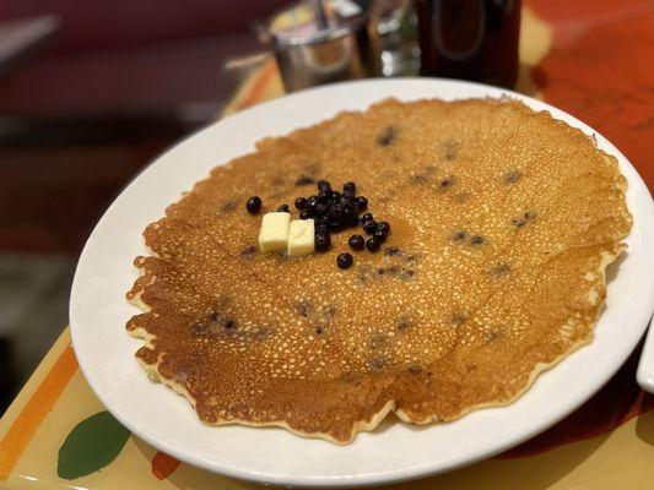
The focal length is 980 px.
Please give distance of the surface at (211, 418) from the square butter slice at (274, 233).
A: 11.1 cm
B: 5.6 cm
A
What's the camera's distance to the large thin pancake at (400, 301)?
A: 26.0 cm
B: 45.2 cm
B
Work out how far the pile of blueberries at (336, 218) is from the large thin pancake at (400, 301).
A: 6.8 cm
B: 2.0 cm
C: 4.5 cm
D: 3.0 cm
A
For this image, determine the depth of the pile of blueberries.
A: 17.6 cm
B: 24.9 cm
C: 35.3 cm
D: 49.9 cm
D
